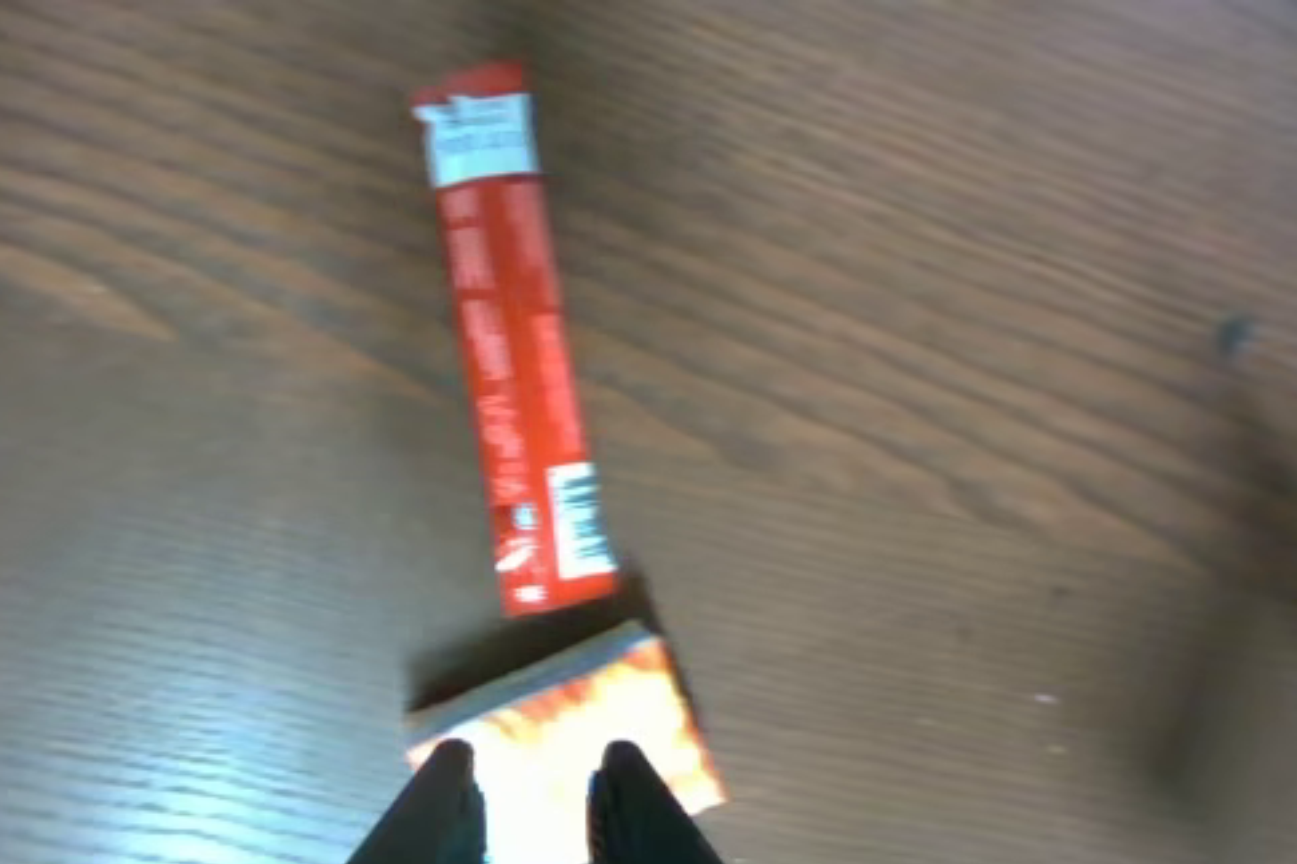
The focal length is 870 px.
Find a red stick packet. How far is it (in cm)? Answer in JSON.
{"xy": [554, 560], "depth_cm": 24.9}
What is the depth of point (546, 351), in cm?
24.7
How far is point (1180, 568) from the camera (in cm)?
29.6
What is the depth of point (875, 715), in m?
0.28
